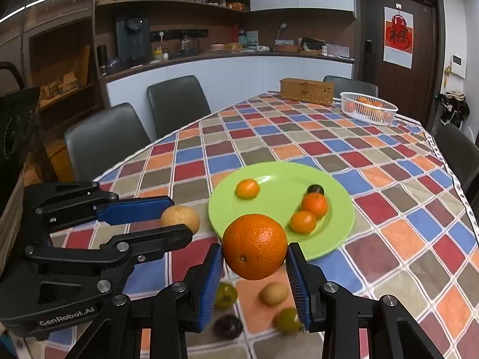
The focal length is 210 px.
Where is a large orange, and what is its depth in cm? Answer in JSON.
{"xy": [254, 242], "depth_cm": 10.6}
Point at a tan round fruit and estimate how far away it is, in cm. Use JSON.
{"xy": [176, 215], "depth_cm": 13.4}
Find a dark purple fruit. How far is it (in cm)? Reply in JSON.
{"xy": [228, 328], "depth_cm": 16.2}
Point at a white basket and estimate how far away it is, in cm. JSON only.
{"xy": [360, 111], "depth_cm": 69.2}
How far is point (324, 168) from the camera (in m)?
0.413
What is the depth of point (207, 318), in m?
0.071
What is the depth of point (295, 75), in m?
1.730
